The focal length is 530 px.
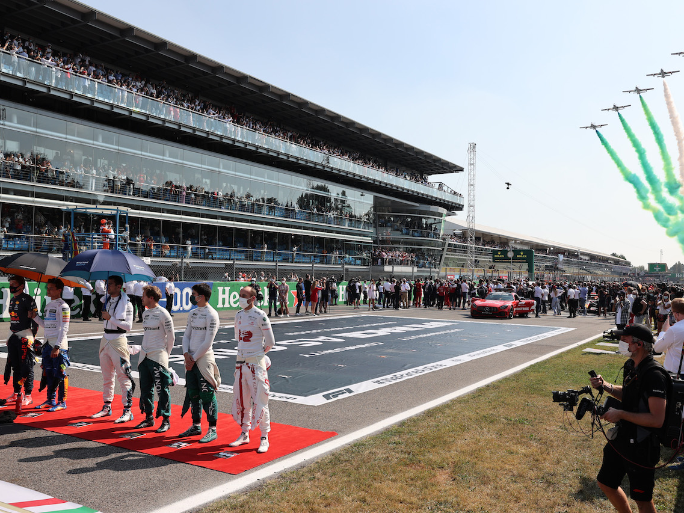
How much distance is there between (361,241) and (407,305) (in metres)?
19.3

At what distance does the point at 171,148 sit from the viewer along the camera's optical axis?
33500mm

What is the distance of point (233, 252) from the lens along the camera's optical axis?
34229 mm

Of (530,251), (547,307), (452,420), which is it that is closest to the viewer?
(452,420)

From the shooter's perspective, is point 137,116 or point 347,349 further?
point 137,116

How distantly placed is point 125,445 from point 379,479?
10.2 ft

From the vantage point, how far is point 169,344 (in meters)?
7.01

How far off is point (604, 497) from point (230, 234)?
34.3 m

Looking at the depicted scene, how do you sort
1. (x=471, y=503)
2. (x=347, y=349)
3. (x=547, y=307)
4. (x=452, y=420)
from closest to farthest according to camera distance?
(x=471, y=503)
(x=452, y=420)
(x=347, y=349)
(x=547, y=307)

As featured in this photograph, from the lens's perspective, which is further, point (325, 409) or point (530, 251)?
point (530, 251)

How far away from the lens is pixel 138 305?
19784 mm

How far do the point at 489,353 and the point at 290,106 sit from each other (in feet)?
106

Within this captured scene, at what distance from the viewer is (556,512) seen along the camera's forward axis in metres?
4.64

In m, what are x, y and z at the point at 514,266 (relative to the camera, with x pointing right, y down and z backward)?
(25.06, 1.40, -76.27)

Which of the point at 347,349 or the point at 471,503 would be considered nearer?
the point at 471,503

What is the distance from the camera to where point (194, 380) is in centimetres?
656

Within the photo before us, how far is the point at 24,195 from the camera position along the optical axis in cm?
2547

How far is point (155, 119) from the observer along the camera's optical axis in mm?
31411

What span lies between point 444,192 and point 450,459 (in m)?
62.9

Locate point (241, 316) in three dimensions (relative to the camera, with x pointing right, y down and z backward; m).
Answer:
(-1.24, 0.74, -6.54)

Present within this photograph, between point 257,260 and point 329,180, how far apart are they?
16.0 meters

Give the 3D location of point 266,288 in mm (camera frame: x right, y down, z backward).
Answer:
(-3942, 1705, -27815)

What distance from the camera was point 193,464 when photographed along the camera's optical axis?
5733 mm
